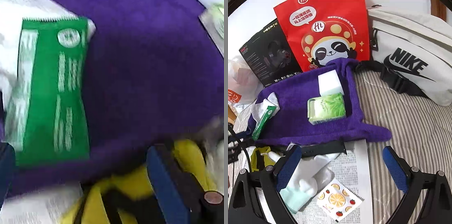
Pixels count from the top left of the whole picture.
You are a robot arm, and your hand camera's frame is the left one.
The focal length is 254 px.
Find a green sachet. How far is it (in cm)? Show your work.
Position in the image: (52, 85)
Edges: (11, 90), (81, 92)
Size in pixels = √((81 − 11)² + (92 − 90)²) = 70 px
True size ≈ 4.8 cm
Depth = focal length × true size / size in pixels = 254 × 4.8 / 70 = 17.4 cm
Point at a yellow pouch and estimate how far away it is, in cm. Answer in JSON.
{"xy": [118, 221], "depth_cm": 13.2}
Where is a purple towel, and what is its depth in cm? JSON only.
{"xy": [139, 44], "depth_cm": 21.6}
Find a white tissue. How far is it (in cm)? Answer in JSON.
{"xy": [3, 19], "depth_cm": 19.7}
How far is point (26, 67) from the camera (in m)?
0.180
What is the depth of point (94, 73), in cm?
19.7
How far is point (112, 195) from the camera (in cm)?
13.7
